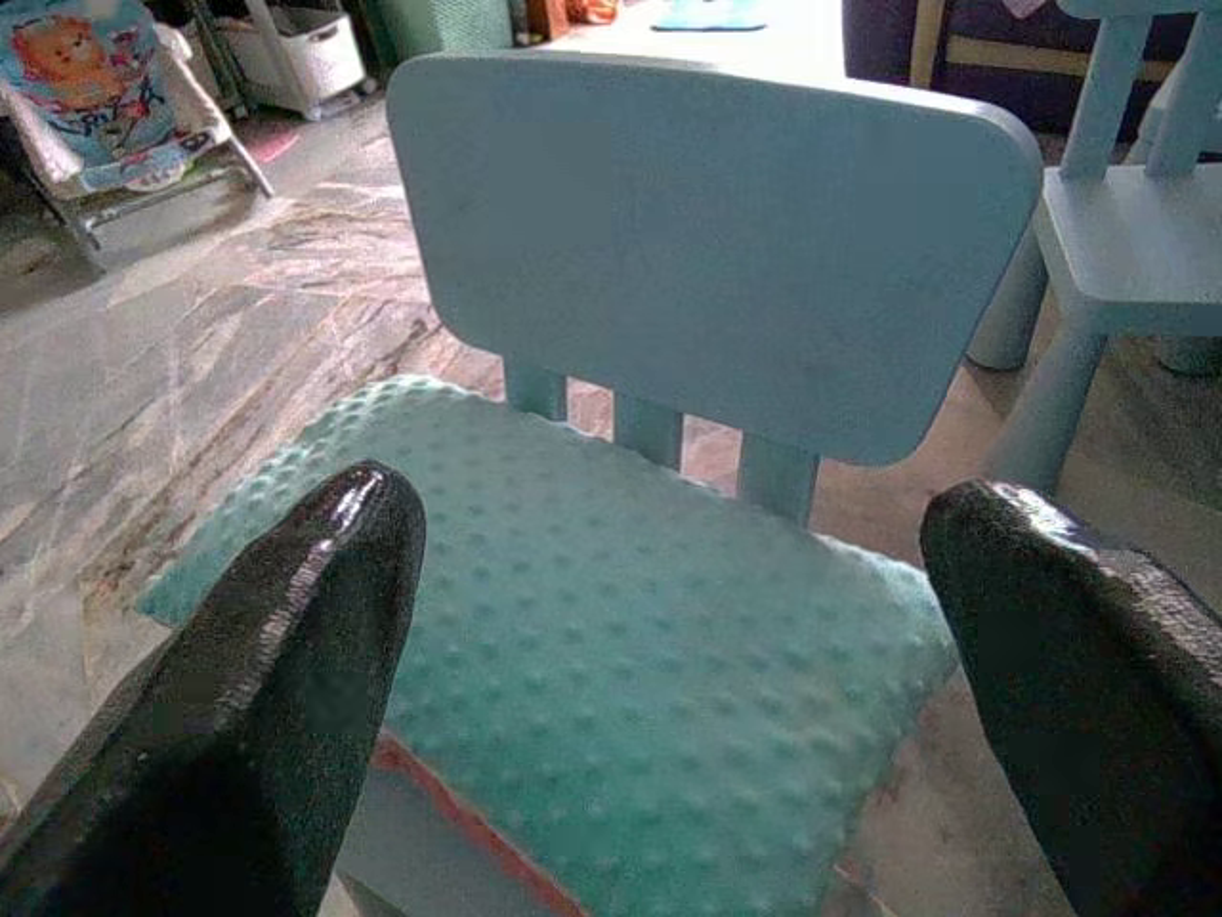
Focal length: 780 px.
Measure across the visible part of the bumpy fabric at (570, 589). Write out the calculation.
True size ≈ 20.3 cm
Edge pixels: (456, 792), (643, 461)
Apparent size = √((643 - 456)² + (792 - 461)²) = 380 px
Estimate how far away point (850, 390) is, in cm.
43.0
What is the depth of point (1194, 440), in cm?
104.7
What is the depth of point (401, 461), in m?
0.473
